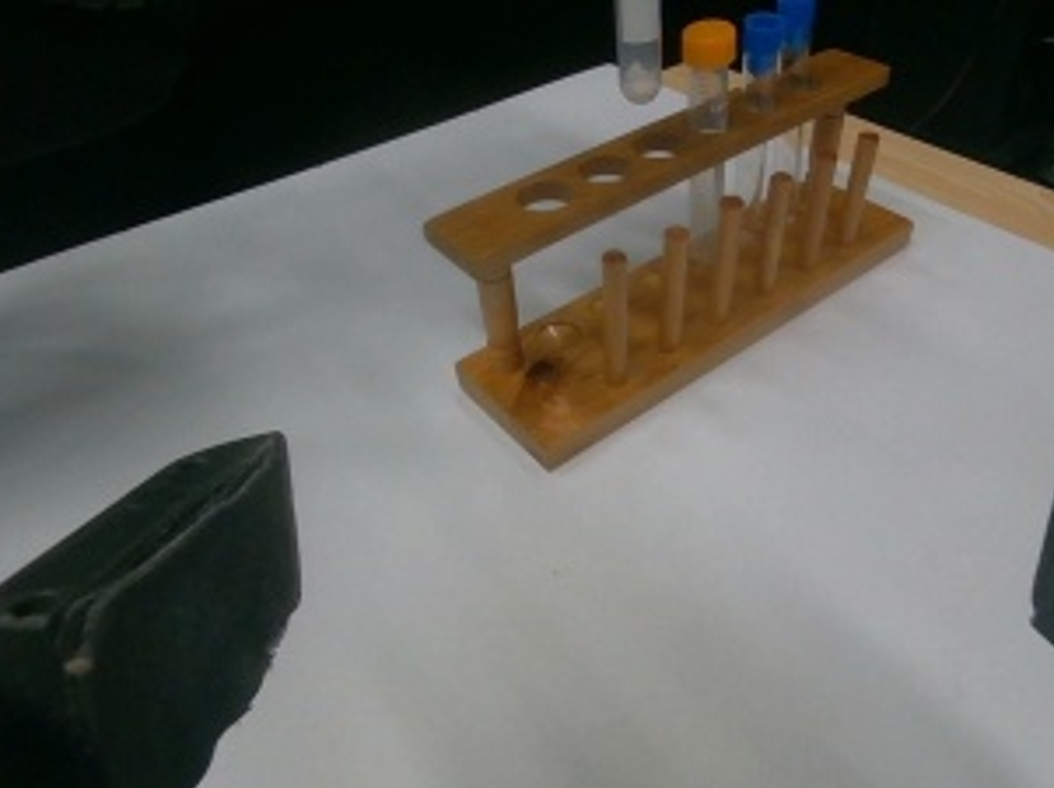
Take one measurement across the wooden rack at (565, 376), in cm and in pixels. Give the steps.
True span ≈ 19.5 cm
Edges: (480, 347), (866, 181)
Apparent span = √((866 − 480)² + (347 − 181)²) = 420 px
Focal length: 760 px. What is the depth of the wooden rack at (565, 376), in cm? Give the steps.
Distance = focal length × true span / apparent span = 760 × 19.5 / 420 = 35.3 cm
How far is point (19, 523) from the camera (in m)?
0.300
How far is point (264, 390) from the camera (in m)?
0.348
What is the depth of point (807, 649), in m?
0.243
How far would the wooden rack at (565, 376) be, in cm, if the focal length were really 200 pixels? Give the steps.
Distance = focal length × true span / apparent span = 200 × 19.5 / 420 = 9.3 cm
